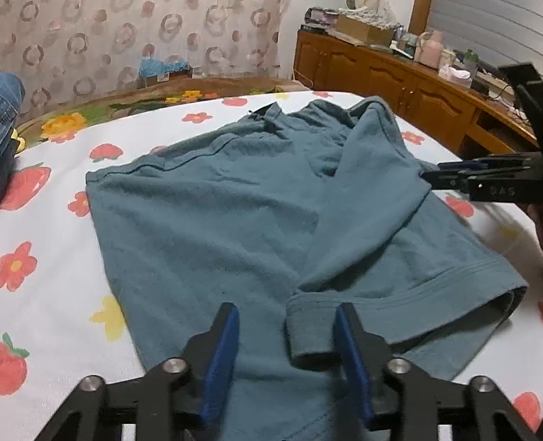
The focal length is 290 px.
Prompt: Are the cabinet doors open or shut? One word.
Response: Shut

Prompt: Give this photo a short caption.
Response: Robot grippers handling a garment on a table

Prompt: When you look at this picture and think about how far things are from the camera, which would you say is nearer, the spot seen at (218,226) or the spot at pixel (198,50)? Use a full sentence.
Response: Comparing the spot seen at (218,226) and the spot at pixel (198,50), the smaller distance from the camera belongs to the spot seen at (218,226).

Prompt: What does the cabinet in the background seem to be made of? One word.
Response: Wood

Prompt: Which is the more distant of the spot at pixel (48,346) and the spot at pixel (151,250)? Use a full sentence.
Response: As for the spot at pixel (48,346) and the spot at pixel (151,250), the farther away is the spot at pixel (151,250).

